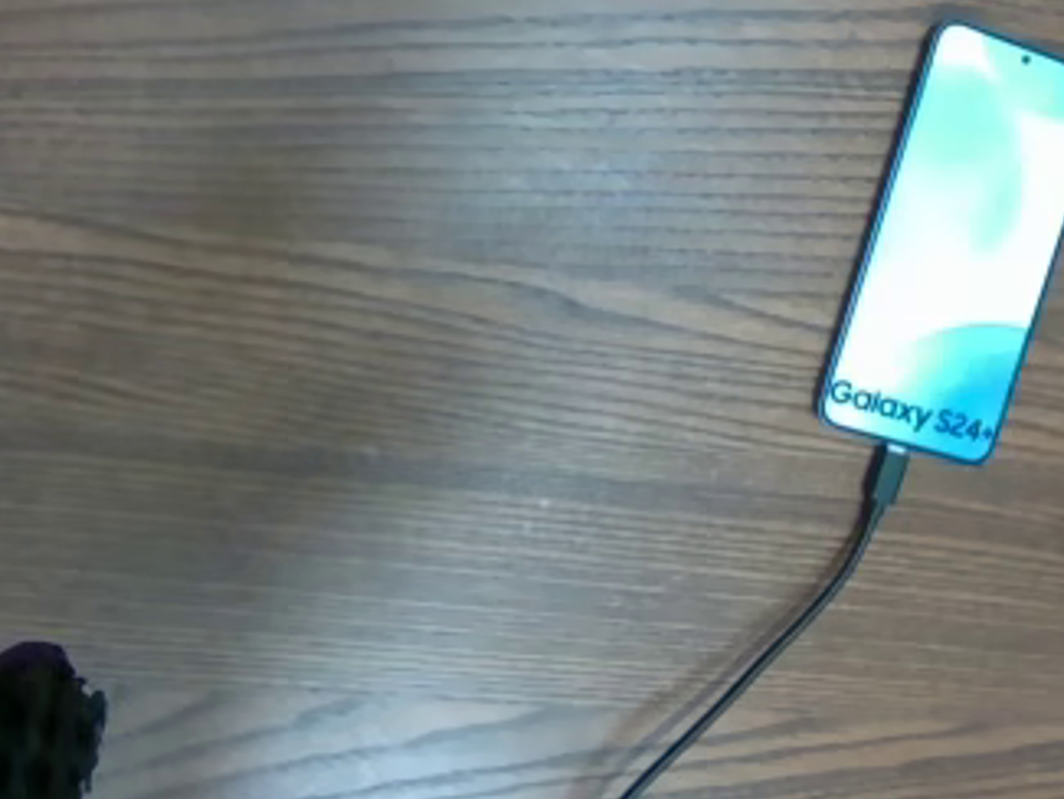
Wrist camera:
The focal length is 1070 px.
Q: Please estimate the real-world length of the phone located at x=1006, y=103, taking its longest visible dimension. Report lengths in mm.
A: About 156 millimeters, I think.
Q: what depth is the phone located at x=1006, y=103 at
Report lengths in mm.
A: It's about 398 millimeters away.
